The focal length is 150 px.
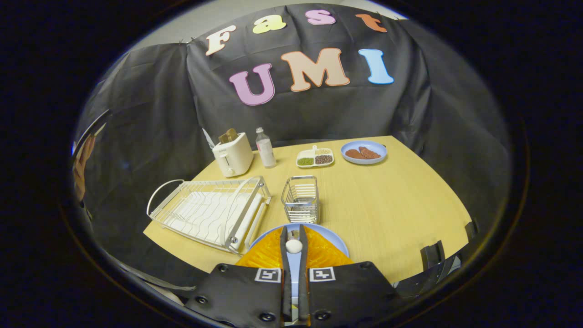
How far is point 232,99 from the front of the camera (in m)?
0.828

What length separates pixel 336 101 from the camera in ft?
2.388

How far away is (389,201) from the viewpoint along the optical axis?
336 millimetres

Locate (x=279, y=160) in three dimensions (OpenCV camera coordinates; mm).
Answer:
(-68, -53, 695)

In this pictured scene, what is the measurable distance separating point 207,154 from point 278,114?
65.1 centimetres

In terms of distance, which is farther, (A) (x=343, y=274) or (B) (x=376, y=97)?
(B) (x=376, y=97)

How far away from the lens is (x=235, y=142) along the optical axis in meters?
0.579

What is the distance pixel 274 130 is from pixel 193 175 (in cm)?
68.6

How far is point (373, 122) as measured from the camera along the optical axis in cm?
73.4

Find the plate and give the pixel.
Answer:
(326, 233)

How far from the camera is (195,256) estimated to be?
28.3 cm

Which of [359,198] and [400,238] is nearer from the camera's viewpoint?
[400,238]

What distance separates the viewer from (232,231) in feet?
0.806

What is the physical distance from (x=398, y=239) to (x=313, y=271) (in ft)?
0.979

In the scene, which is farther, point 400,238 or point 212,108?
point 212,108

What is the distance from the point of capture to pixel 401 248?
211 mm

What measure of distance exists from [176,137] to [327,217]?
1.048 metres

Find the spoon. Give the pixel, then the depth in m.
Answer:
(294,246), 0.106 m

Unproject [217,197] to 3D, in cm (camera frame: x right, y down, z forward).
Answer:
(-29.3, 11.8, 50.4)
